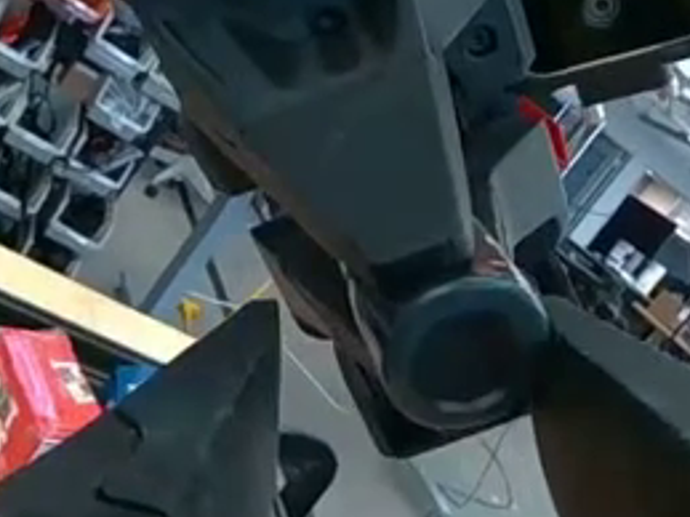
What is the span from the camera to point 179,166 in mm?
4105

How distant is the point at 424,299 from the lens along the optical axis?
98 mm

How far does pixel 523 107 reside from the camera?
0.178 m

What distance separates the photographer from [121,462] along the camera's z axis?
0.216 feet

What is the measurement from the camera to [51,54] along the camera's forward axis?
2.031 meters

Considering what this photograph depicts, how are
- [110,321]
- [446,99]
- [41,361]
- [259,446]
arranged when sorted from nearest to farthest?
[259,446] → [446,99] → [41,361] → [110,321]

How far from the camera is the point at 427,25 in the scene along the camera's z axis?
13.2 cm

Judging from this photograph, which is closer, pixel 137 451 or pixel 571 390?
pixel 137 451

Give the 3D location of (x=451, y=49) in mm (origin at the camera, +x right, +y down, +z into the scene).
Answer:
(22, -43, 173)

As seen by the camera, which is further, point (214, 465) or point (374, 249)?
point (374, 249)

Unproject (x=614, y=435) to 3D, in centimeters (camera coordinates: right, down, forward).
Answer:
(2.5, 1.6, 8.3)

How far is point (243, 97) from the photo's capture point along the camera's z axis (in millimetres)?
126

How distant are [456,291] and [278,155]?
33mm

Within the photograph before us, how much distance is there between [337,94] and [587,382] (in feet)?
0.175

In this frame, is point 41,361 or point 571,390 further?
point 41,361

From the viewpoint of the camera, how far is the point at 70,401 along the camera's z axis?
0.388 m

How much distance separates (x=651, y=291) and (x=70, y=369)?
485.1 cm

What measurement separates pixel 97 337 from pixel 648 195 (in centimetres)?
459.5

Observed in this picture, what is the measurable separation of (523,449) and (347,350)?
433.0cm

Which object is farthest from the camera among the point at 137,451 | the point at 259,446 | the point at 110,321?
the point at 110,321

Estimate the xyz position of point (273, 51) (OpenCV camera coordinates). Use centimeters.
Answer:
(-1.2, -3.3, 13.5)

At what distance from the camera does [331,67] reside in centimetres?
12.8

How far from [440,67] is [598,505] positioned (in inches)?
2.52
